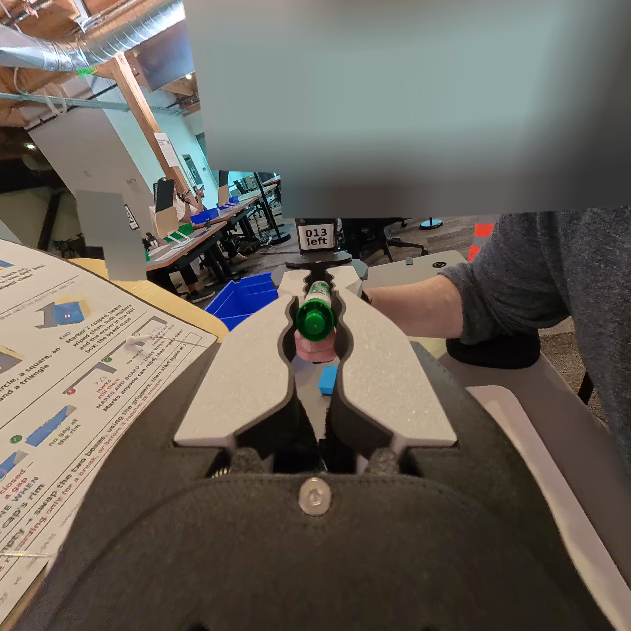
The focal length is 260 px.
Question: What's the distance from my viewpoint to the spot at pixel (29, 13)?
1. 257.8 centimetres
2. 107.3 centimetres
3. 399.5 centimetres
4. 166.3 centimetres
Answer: 1.

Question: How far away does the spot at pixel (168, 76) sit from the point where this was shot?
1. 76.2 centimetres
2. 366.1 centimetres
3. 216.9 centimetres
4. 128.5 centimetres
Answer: 2.

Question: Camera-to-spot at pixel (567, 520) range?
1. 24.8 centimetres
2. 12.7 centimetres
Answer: 1.

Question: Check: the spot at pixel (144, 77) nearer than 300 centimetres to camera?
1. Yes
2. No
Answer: 2.

